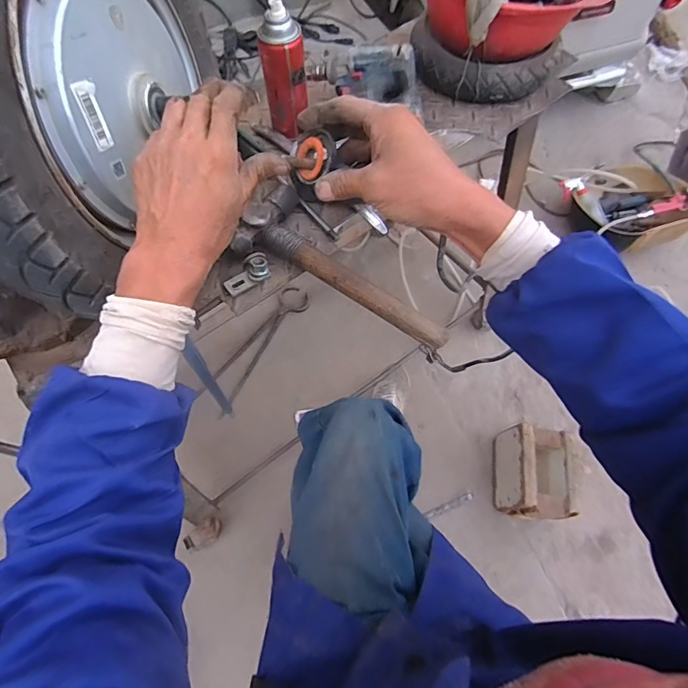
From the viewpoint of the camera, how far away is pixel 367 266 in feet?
4.95

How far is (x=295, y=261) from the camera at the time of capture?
1.922 feet

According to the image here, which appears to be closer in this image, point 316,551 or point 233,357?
point 316,551

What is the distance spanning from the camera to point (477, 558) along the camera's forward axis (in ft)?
3.91

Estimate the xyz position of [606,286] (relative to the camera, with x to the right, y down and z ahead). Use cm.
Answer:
(18.3, -4.0, 30.7)

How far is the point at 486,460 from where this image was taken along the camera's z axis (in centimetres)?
129.9

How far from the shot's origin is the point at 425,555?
0.60 metres

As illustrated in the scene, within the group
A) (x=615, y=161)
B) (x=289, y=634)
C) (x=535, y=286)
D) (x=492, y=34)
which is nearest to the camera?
(x=535, y=286)

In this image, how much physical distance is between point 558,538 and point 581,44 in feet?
5.99

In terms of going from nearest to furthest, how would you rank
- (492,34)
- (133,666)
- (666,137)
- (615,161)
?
(133,666), (492,34), (615,161), (666,137)

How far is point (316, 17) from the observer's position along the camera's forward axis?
1609mm

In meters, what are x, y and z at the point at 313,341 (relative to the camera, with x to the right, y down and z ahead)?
(-0.097, -0.007, 1.387)

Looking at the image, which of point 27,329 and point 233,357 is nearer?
point 27,329

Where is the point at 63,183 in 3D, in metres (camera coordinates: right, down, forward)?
(-0.218, -0.124, 0.340)

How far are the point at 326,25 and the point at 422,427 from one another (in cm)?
146.1

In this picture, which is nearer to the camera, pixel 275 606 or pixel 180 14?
pixel 180 14

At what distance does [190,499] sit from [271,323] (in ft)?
2.05

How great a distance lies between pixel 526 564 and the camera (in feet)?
3.91

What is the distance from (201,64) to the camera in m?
0.52

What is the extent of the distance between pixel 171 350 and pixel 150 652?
198mm

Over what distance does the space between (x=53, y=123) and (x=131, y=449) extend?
0.846 ft

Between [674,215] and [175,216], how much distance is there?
1.87 metres

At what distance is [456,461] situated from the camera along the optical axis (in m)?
1.27
